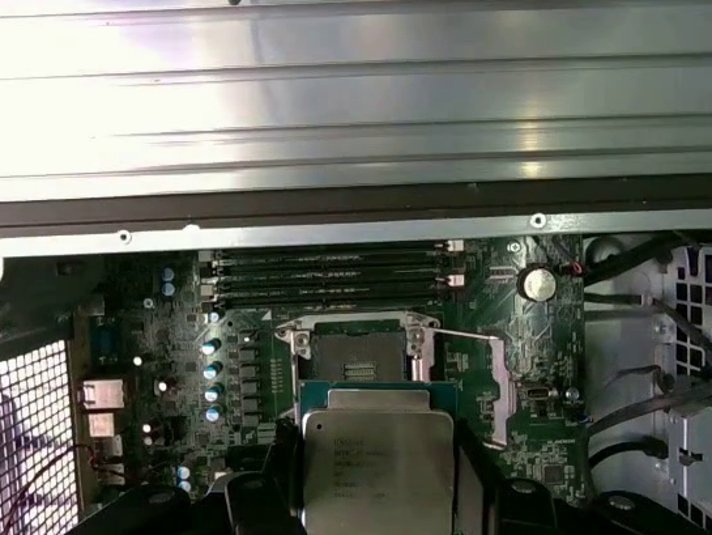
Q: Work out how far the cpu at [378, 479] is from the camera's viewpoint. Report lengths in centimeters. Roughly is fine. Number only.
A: 15
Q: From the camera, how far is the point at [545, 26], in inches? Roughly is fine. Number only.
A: 13
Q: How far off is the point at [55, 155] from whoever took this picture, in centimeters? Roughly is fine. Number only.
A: 33
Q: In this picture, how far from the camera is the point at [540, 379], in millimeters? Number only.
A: 328
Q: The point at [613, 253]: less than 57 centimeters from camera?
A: Yes
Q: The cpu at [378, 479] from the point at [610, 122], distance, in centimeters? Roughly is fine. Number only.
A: 30
